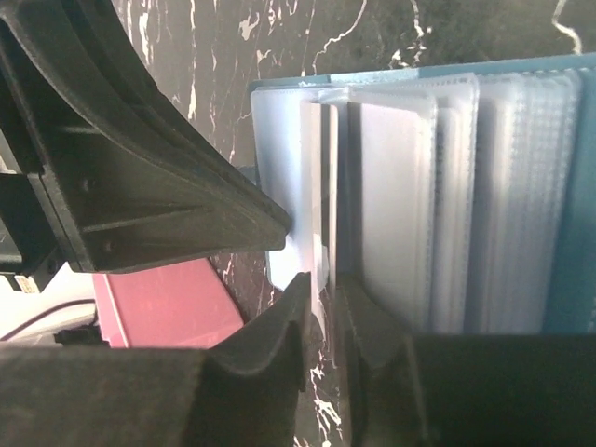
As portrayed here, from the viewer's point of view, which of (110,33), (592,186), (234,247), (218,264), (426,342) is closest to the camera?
(426,342)

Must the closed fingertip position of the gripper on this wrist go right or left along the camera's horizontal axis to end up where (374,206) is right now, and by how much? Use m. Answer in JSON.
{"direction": "right", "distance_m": 0.018}

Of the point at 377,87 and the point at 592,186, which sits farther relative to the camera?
the point at 377,87

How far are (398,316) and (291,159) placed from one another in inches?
3.22

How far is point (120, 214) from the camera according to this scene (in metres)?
0.162

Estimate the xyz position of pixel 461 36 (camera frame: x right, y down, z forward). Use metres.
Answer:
(0.042, -0.048, 0.101)

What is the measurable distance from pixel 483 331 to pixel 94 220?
140 mm

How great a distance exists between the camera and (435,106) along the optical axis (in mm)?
84

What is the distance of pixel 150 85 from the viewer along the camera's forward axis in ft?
0.535

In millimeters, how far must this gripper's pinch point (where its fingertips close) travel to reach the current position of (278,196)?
48

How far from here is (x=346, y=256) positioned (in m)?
0.131

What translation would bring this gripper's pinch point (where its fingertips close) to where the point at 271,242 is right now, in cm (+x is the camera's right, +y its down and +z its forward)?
(-1.5, -1.1, 2.9)

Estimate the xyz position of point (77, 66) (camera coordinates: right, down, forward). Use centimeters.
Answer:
(-6.8, -4.8, 13.0)

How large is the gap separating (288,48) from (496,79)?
11.0 cm

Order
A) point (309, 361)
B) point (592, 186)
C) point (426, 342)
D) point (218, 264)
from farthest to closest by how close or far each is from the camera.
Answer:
point (218, 264) → point (309, 361) → point (592, 186) → point (426, 342)

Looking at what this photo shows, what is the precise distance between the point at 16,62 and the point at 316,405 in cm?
19.0

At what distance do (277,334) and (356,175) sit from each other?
0.054m

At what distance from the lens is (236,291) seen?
0.281 metres

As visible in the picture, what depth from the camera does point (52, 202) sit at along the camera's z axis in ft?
0.489

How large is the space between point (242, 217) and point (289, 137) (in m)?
0.038

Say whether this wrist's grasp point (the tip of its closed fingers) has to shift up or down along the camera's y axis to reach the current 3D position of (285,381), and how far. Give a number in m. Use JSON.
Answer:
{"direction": "down", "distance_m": 0.017}

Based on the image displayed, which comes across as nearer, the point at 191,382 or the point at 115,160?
the point at 191,382

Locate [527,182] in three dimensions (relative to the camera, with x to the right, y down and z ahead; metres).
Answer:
(0.048, -0.009, 0.081)

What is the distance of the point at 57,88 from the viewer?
4.86 inches

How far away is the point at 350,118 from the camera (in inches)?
4.61

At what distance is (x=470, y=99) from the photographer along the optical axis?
0.080 metres

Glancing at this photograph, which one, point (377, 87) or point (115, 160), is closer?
point (377, 87)
